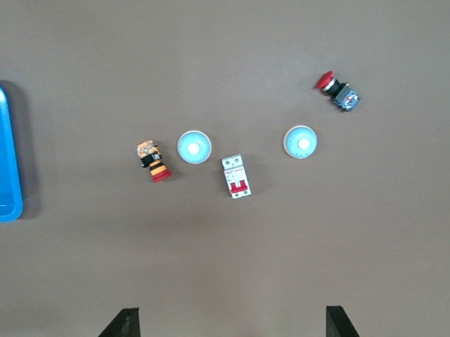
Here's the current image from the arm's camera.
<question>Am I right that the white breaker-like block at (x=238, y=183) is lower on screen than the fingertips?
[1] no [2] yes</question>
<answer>[1] no</answer>
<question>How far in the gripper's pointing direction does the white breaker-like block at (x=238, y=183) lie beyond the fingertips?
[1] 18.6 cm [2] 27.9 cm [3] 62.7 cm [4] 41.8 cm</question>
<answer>[4] 41.8 cm</answer>
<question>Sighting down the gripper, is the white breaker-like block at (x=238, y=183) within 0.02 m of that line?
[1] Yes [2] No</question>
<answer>[2] No</answer>
